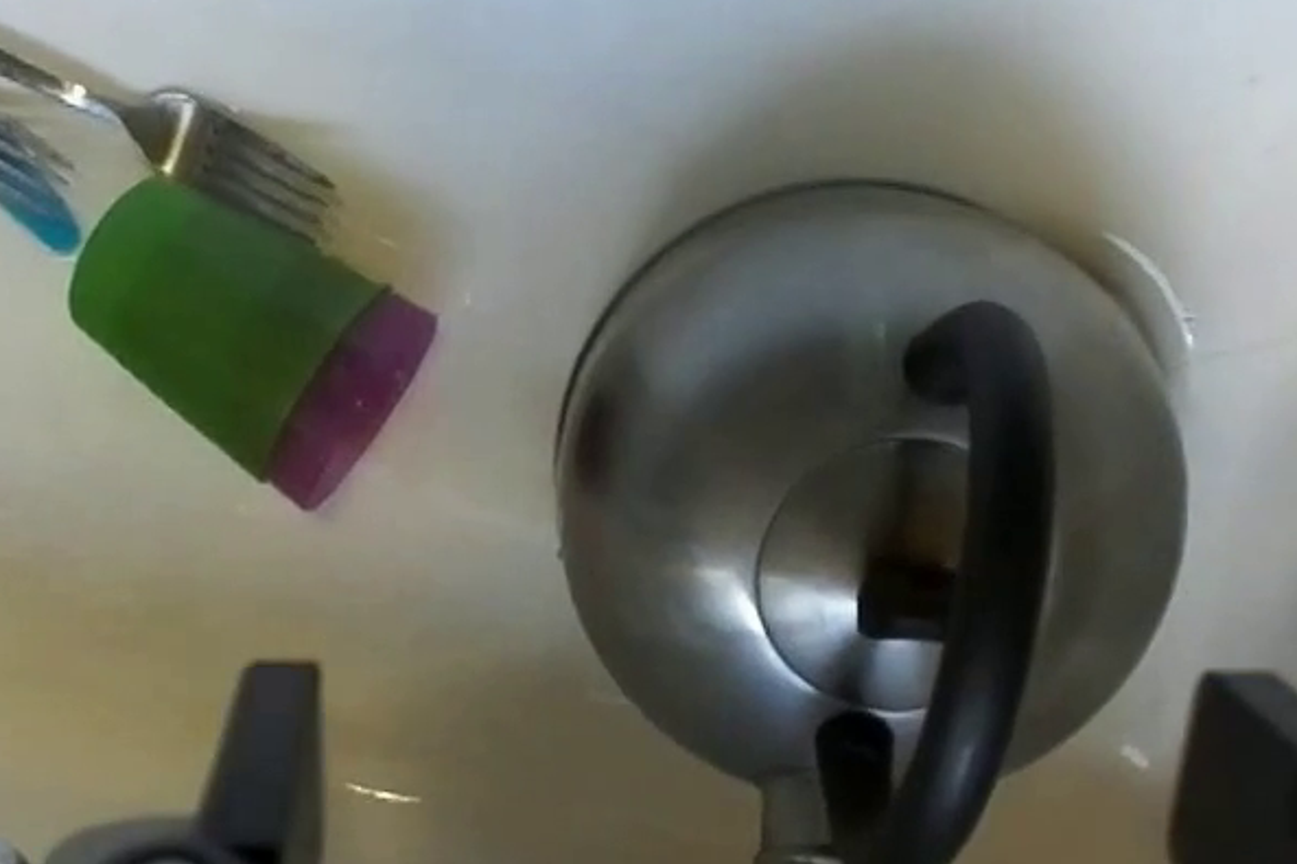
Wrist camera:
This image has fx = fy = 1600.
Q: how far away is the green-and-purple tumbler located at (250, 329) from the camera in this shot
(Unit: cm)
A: Estimated at 49.1 cm.
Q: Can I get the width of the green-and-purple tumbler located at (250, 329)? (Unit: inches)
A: Best guess: 2.6 in.
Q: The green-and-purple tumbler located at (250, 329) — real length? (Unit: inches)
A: It comes to about 4.6 in.
